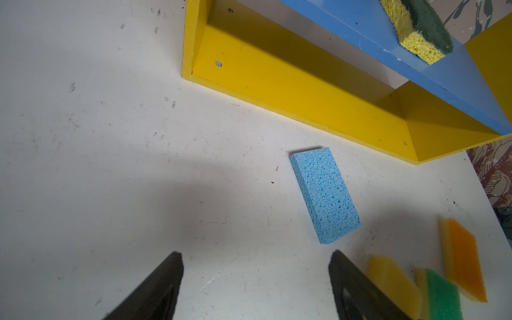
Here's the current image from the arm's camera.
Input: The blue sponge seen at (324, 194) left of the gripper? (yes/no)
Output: No
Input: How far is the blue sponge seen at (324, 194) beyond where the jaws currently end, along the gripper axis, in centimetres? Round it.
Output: 14 centimeters
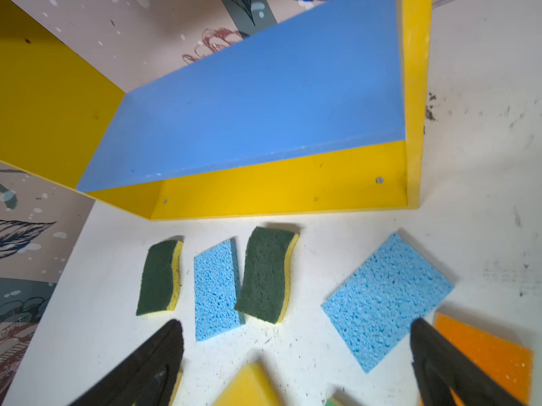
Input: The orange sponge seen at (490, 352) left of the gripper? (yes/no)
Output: No
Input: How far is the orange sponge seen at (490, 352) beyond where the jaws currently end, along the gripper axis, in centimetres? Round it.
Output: 6 centimeters
